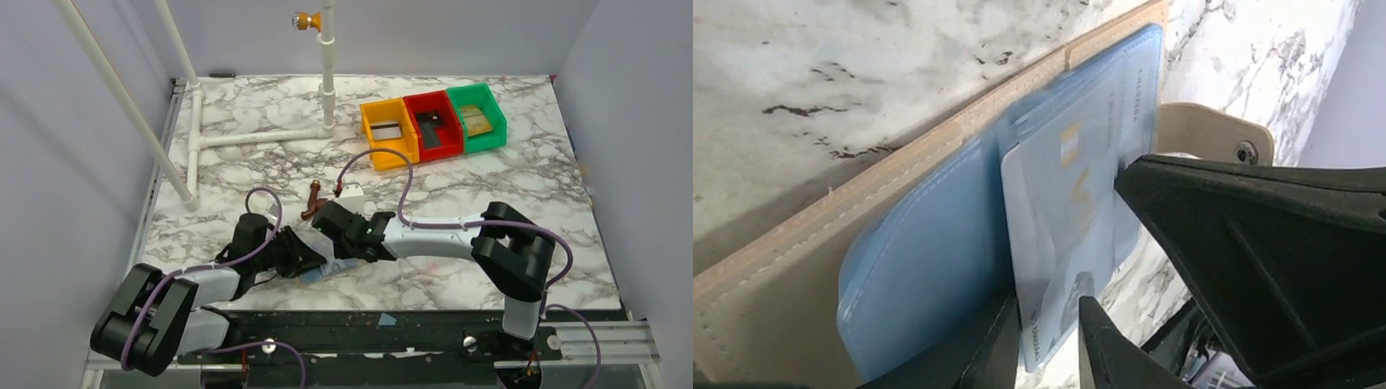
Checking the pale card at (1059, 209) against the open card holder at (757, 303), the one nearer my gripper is the pale card.
